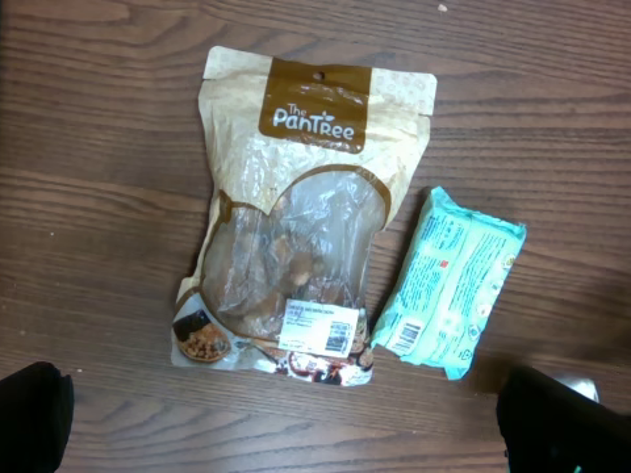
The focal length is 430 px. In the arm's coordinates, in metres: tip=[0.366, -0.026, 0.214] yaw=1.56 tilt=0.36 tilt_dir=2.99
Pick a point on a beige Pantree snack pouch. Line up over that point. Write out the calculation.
Beige Pantree snack pouch: pixel (317, 129)
Going straight down, the gripper lands at: (256, 257)
Error right in the picture ≈ 0.040 m
Error up in the picture ≈ 0.085 m
Picture right, in the arm's axes = (cos(yaw), sin(yaw)) = (cos(1.56), sin(1.56)) = (0.011, 1.000)
Picture up, in the arm's axes = (-sin(yaw), cos(yaw)) = (-1.000, 0.011)
Move = error right × picture right + error up × picture up = 0.040 × (0.011, 1.000) + 0.085 × (-1.000, 0.011) = (-0.085, 0.041) m
Target = tip + move = (0.366, -0.026) + (-0.085, 0.041) = (0.281, 0.015) m
Distance to move = √((-0.085)² + 0.041²) = 0.094 m
Already lined up (within 0.02 m)? 0.094 ≥ 0.02, so no
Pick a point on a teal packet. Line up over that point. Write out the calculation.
Teal packet: pixel (467, 243)
Going straight down, the gripper lands at: (256, 257)
Error right in the picture ≈ 0.145 m
Error up in the picture ≈ 0.011 m
Picture right, in the arm's axes = (cos(yaw), sin(yaw)) = (cos(1.56), sin(1.56)) = (0.011, 1.000)
Picture up, in the arm's axes = (-sin(yaw), cos(yaw)) = (-1.000, 0.011)
Move = error right × picture right + error up × picture up = 0.145 × (0.011, 1.000) + 0.011 × (-1.000, 0.011) = (-0.009, 0.145) m
Target = tip + move = (0.366, -0.026) + (-0.009, 0.145) = (0.357, 0.119) m
Distance to move = √((-0.009)² + 0.145²) = 0.145 m
Already lined up (within 0.02 m)? 0.145 ≥ 0.02, so no
